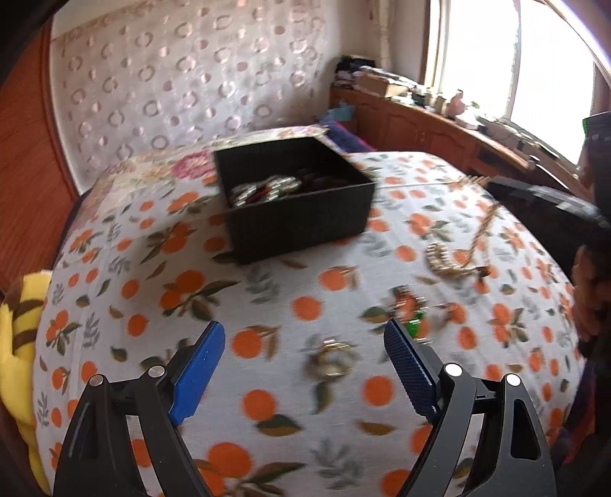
Point <316, 428> or point <316, 75>: which one is farther away from the camera? point <316, 75>
I'd like the distance from the camera to point <289, 425>. Roughly is fine. 111 mm
Find the depth of point <280, 70>. Roughly is fine. 1511 mm
Which object lies further away from the lens, point <369, 348> or point <442, 85>? point <442, 85>
Distance from point <280, 70> to point <442, 85>? Roughly is fine. 1378 mm
Need depth of point <259, 418> from the camera. Roughly is fine. 113 mm
